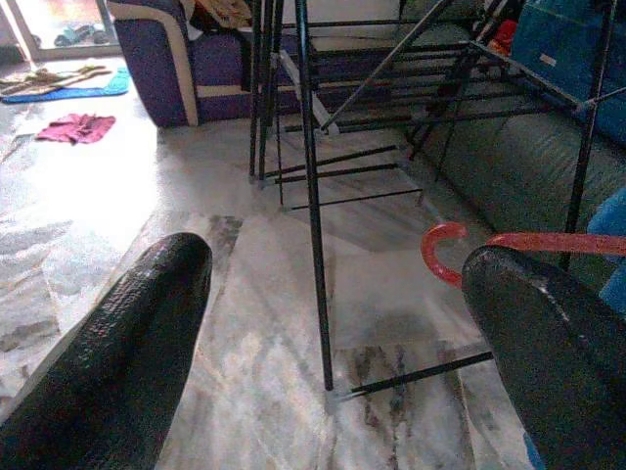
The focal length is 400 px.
From the lens, the spot at (371, 313) is about 976 mm away.
Of the two, the spot at (149, 194) and the spot at (263, 256), the farther is the spot at (149, 194).
In terms of distance to the camera, between the spot at (492, 287) and the spot at (418, 299) the larger belongs to the spot at (418, 299).
In the real scene, the spot at (492, 287) and the spot at (418, 299) are separated by 963 mm, point to point.
The spot at (65, 249) appears at a camera distance of 1101 mm.
From the lens, the spot at (578, 176) is about 779 mm away.
The Euclidean distance from the spot at (371, 313) to the spot at (578, 176) measures 525 mm.
distance from the spot at (149, 194) to the spot at (263, 256) is roughly 474 mm
